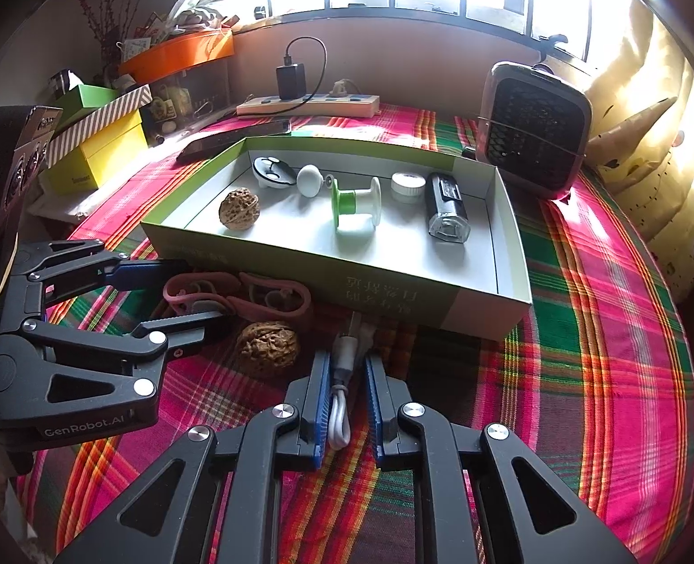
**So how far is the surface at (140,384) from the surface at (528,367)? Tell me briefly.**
roughly 0.177 meters

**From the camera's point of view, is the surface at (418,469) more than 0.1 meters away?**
No

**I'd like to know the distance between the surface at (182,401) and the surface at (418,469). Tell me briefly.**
Roughly 0.116 meters in a straight line.

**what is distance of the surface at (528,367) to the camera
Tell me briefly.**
Maybe 0.120 meters.

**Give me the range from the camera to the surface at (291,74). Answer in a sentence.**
The surface at (291,74) sits about 0.364 meters away.

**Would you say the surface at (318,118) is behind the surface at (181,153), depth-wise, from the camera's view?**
Yes

